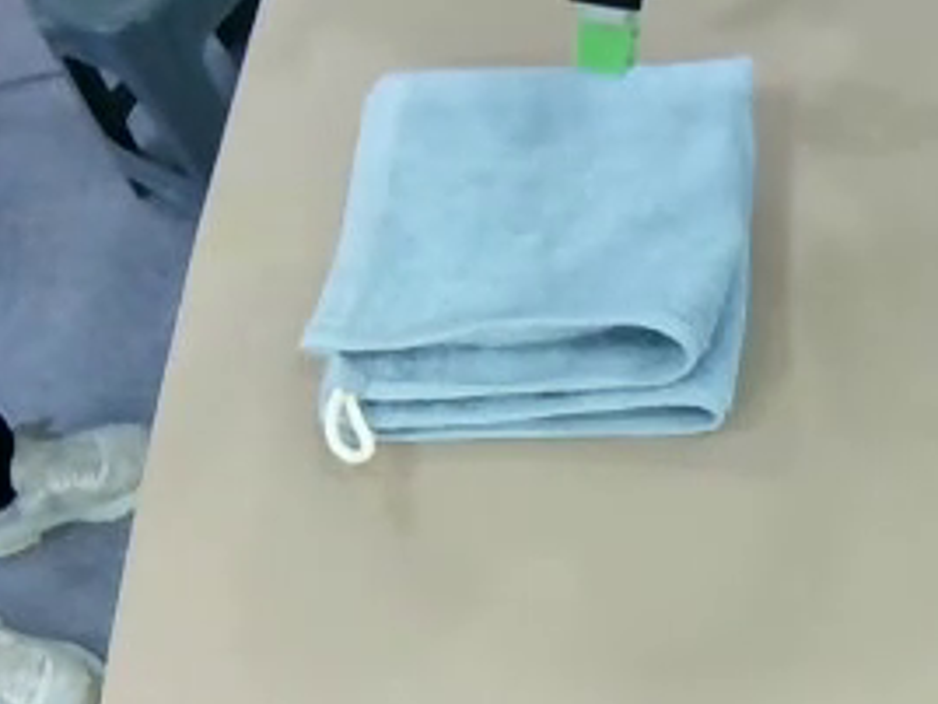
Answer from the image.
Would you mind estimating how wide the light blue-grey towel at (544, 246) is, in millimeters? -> 177
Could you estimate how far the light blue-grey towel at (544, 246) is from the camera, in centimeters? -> 52.9
